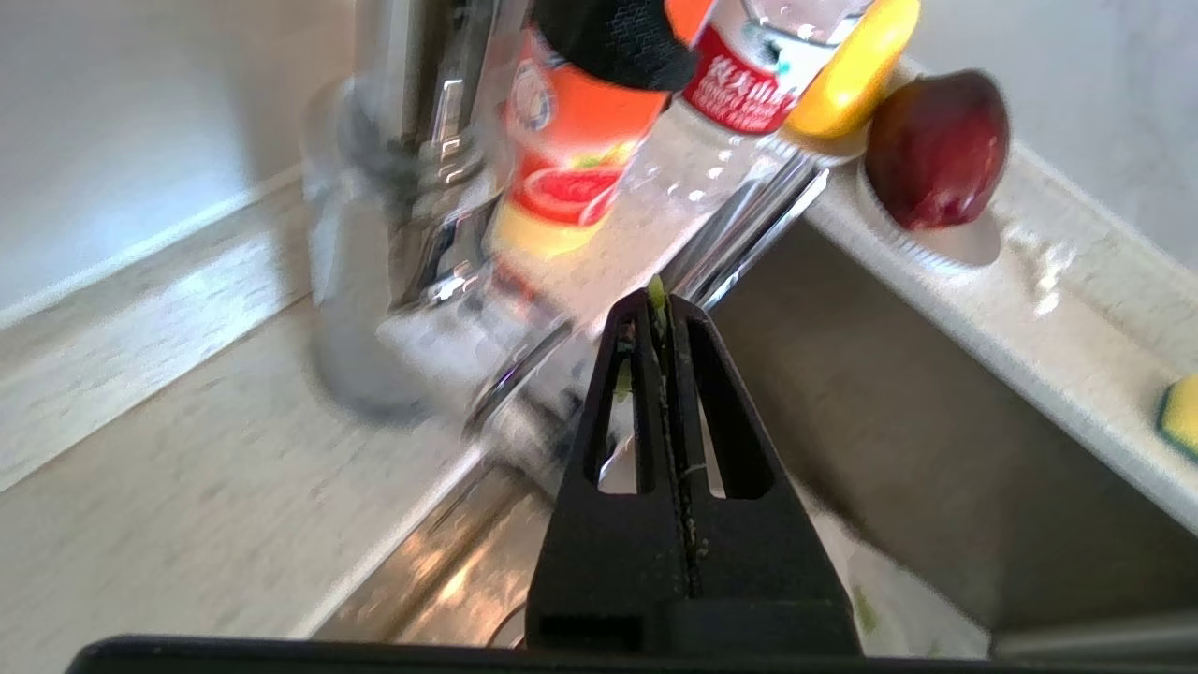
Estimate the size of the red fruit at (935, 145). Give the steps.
Real span ≈ 9.5 cm
Opposite edges: (924, 78), (950, 227)
Span in pixels = √((950 − 924)² + (227 − 78)²) = 151 px
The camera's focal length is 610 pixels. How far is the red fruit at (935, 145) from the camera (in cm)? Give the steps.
Distance from the camera = focal length × real span / span in pixels = 610 × 9.5 / 151 = 38.4 cm
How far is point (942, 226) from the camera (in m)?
0.37
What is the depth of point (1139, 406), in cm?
36.8
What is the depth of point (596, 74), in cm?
21.3
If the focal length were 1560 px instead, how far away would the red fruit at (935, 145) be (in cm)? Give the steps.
Distance from the camera = focal length × real span / span in pixels = 1560 × 9.5 / 151 = 98.1 cm
